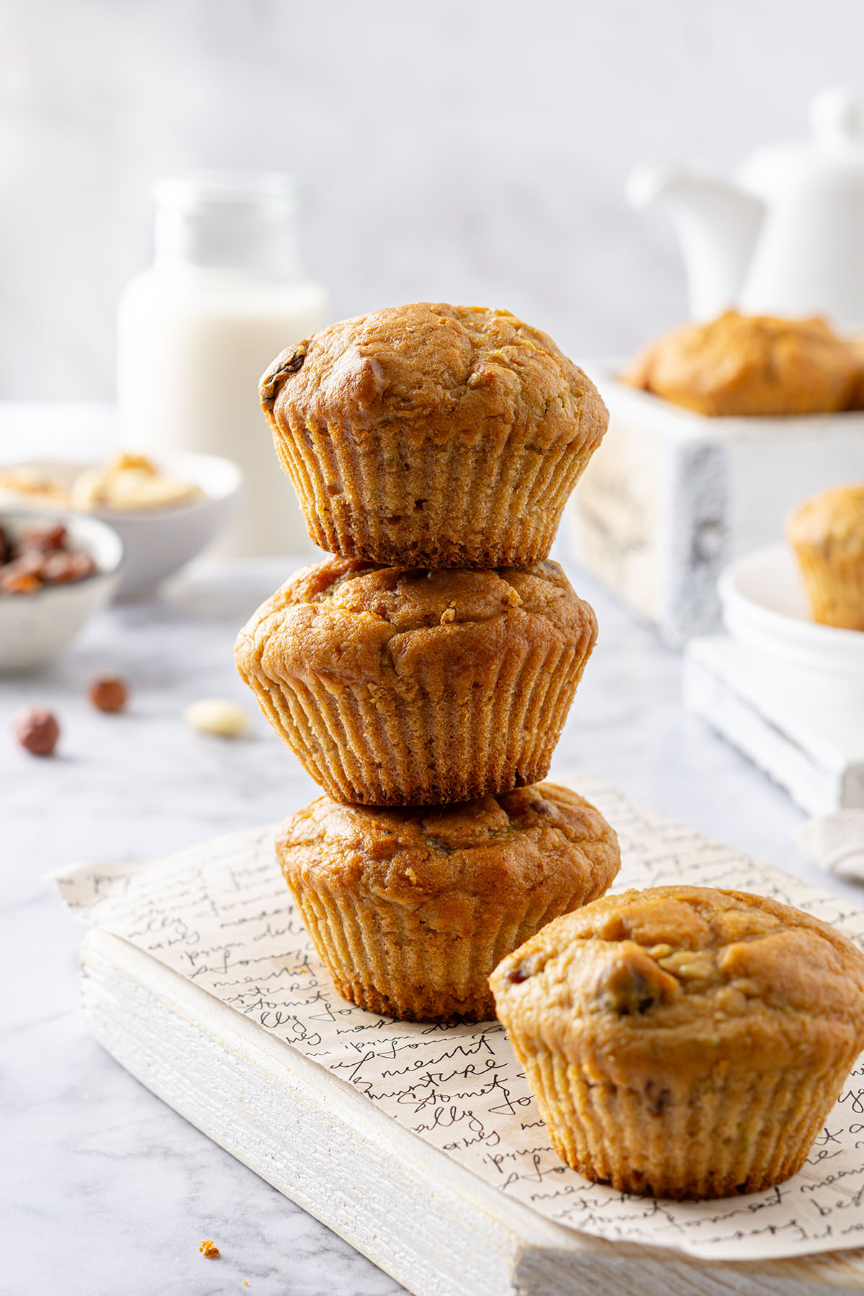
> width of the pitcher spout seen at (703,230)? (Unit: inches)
I'd estimate 1.3 inches.
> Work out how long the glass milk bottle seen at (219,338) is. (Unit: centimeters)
Around 14.2 centimeters long.
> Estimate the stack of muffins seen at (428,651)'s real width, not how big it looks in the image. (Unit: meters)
Approximately 0.071 meters.
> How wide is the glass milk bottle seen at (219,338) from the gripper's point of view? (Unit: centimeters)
I'd estimate 7.8 centimeters.
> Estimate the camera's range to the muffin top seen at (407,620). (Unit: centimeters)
I'd say 45.0 centimeters.
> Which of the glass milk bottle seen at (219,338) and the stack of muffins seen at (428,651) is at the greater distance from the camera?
My answer is the glass milk bottle.
